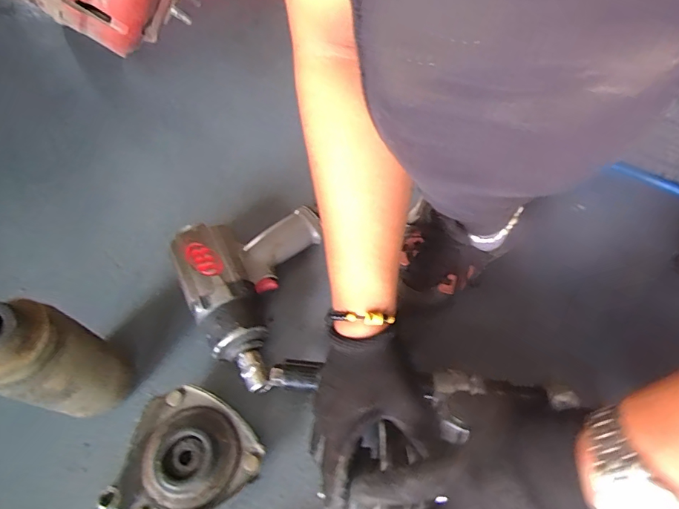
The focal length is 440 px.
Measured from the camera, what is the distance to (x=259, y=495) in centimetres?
43.5

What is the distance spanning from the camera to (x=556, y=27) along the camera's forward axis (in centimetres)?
13.1

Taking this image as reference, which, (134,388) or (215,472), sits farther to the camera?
(134,388)

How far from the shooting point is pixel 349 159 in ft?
1.143

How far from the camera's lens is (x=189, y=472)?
0.414 metres

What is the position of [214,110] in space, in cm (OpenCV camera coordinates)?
(-21.8, -25.2, 78.7)

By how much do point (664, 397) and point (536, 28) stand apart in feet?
0.678

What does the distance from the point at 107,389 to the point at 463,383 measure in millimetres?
353

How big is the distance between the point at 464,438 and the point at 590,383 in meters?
0.181

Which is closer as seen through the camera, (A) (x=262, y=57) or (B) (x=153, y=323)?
(B) (x=153, y=323)

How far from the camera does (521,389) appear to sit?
0.444 m

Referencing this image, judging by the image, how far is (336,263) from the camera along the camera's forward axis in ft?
1.222

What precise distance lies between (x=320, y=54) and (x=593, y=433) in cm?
31.0

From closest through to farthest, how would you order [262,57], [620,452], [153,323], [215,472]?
1. [620,452]
2. [215,472]
3. [153,323]
4. [262,57]

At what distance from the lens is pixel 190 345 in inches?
20.26

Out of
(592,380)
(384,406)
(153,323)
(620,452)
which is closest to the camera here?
(620,452)

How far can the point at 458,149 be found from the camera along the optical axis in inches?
8.37

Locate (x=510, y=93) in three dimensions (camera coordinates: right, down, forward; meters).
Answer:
(0.061, -0.058, 0.154)

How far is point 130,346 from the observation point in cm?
51.7

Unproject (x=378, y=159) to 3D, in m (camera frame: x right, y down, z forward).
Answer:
(0.031, -0.075, 0.345)

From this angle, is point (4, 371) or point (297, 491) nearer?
point (4, 371)

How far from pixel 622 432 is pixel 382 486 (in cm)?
15.5
